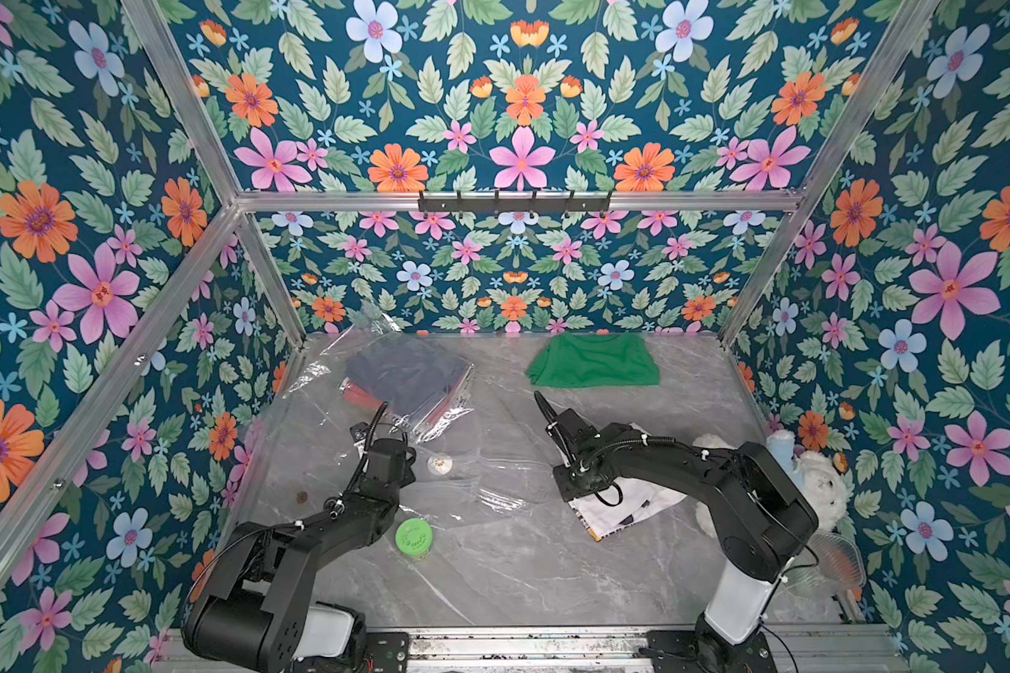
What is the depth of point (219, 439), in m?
0.941
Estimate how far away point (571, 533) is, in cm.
89.0
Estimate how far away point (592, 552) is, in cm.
86.5
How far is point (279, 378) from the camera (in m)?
1.193
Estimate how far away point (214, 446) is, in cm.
92.1
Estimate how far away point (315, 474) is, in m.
0.972
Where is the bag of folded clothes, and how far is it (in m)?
(423, 382), 1.024 m
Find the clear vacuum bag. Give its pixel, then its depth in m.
(494, 467), 0.903 m
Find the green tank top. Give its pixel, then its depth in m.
(568, 364), 1.131 m
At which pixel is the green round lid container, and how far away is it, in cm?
(414, 535), 83.6 cm
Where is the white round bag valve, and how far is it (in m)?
(439, 465), 0.964 m
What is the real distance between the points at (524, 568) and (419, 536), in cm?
20.7
